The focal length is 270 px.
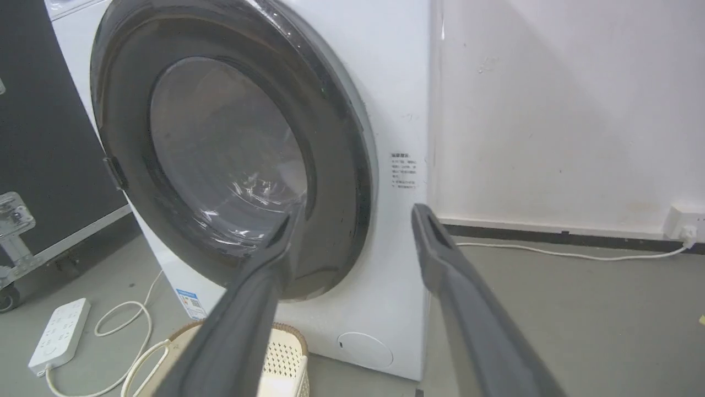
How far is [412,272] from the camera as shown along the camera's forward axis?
392 mm

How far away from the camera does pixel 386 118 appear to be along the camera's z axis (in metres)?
0.304

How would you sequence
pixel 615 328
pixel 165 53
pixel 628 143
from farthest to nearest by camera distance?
pixel 628 143 → pixel 615 328 → pixel 165 53

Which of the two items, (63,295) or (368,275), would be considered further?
(63,295)

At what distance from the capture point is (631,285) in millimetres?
676

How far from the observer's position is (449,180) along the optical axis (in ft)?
2.836

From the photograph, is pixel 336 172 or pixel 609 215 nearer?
pixel 336 172

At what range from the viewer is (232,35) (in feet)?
0.915

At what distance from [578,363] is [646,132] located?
1.962 ft

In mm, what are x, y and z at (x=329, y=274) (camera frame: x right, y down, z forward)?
(-29, 109, 376)

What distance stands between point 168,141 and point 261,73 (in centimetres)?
27.3

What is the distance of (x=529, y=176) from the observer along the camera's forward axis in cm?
78.0

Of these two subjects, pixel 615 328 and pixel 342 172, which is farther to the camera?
pixel 615 328

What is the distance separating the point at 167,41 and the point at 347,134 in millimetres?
267

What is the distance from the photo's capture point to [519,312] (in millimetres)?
660

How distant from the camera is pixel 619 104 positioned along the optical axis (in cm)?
63.7

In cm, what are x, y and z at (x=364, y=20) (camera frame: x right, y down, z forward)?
(1.5, -17.8, 26.8)

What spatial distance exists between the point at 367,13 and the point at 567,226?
34.98 inches

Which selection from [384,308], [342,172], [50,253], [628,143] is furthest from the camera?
[50,253]

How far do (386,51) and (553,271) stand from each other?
32.40 inches

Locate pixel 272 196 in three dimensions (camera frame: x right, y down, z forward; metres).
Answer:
(-0.134, 0.000, 0.467)

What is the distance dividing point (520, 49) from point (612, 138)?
0.341 meters

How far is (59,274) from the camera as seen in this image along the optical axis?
0.994 meters
